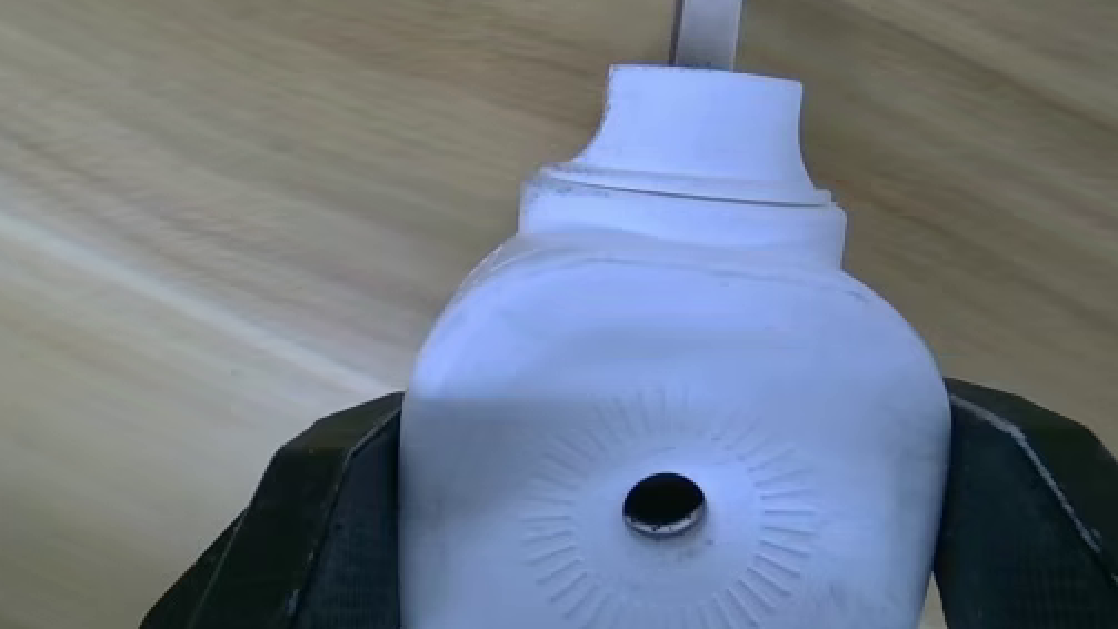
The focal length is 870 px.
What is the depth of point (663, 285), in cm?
8.2
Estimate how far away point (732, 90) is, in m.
0.09
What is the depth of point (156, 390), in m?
0.14
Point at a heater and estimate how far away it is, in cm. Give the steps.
Position in the image: (663, 512)
Endpoints: (441, 316), (932, 363)
Apparent size = √((932 - 441)² + (363 - 316)²) = 493 px
Actual size ≈ 4.9 cm
Depth = focal length · actual size / apparent size = 870 · 4.9 / 493 = 8.6 cm
